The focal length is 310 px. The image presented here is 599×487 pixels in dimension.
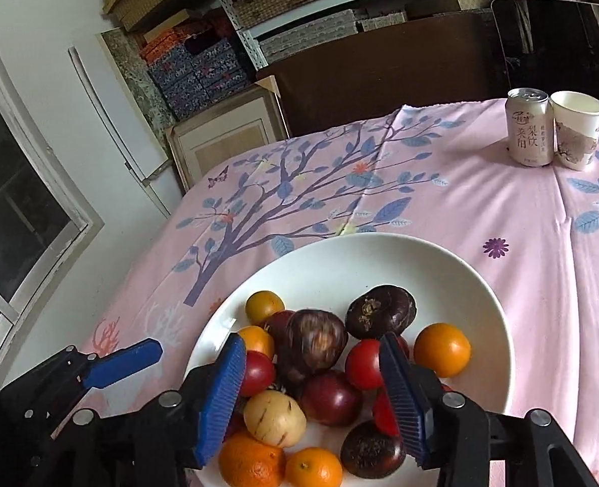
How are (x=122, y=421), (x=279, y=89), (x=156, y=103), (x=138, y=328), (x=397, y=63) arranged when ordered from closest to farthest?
(x=122, y=421)
(x=138, y=328)
(x=397, y=63)
(x=279, y=89)
(x=156, y=103)

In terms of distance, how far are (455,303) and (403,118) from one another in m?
0.421

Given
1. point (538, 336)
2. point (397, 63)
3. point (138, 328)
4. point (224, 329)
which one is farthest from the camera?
point (397, 63)

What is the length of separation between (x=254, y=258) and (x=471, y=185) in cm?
28.2

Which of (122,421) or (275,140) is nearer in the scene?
(122,421)

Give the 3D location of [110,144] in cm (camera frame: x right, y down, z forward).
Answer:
(-89.6, -48.1, 122.4)

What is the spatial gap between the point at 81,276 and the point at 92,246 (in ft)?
0.459

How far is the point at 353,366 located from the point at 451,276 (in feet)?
0.349

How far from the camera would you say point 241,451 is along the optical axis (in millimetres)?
160

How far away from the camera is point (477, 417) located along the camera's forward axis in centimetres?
6.2

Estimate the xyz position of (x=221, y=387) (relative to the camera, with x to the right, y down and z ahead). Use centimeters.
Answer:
(-2.5, 4.5, 8.8)

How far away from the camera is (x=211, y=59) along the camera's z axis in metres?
1.225

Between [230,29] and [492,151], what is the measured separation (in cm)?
131.6

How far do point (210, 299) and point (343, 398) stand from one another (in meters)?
0.236

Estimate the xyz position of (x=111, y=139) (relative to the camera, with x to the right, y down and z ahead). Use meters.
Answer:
(-0.895, -0.506, 1.225)

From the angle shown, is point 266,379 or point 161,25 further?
point 161,25

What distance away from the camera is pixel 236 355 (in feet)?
0.356

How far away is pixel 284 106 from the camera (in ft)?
3.896

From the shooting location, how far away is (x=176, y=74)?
4.318ft

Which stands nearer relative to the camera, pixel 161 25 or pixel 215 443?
pixel 215 443

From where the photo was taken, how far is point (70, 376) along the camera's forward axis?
0.457 ft

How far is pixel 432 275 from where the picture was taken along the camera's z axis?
0.234m

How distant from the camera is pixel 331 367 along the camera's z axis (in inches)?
7.80
